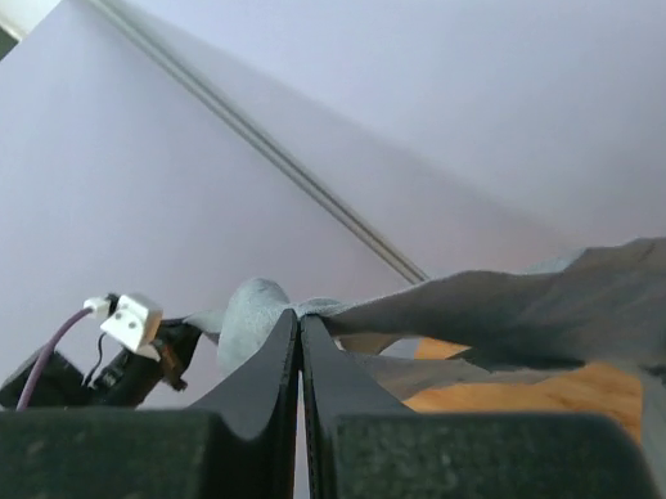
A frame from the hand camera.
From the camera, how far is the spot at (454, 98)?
Roughly 58.6 cm
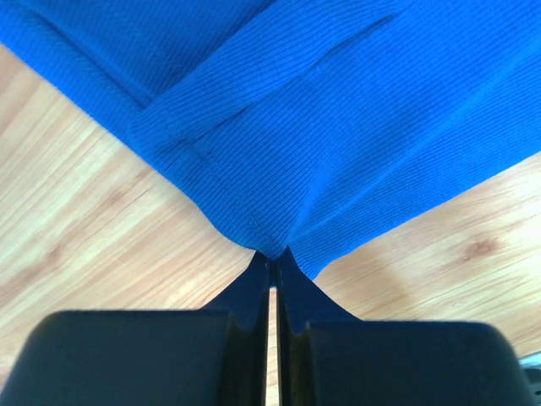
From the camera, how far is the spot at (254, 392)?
Roughly 6.2 cm
